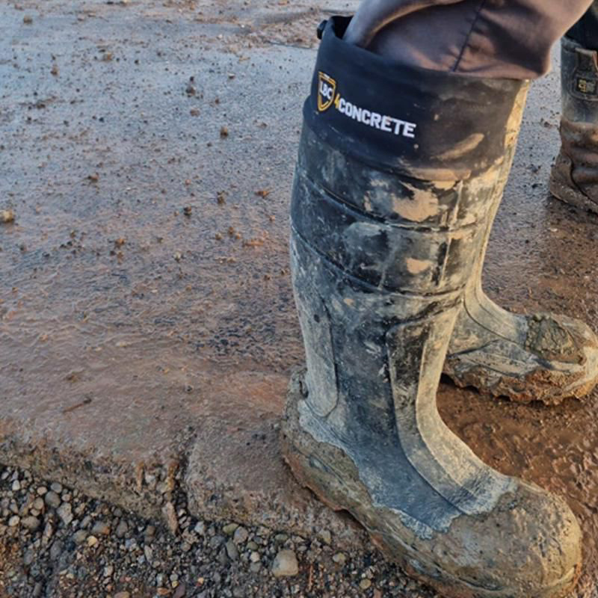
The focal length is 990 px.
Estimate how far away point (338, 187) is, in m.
0.87
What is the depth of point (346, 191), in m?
0.86
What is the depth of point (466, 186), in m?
0.84
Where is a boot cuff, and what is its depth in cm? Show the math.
Position in the image: (407, 111)
Edges: (312, 84), (503, 140)
Size in the image = √((503 - 312)² + (140 - 84)²) = 199 px
True size ≈ 16.5 cm
Distance from the camera = focal length · true size / size in the image = 990 · 16.5 / 199 = 82.1 cm
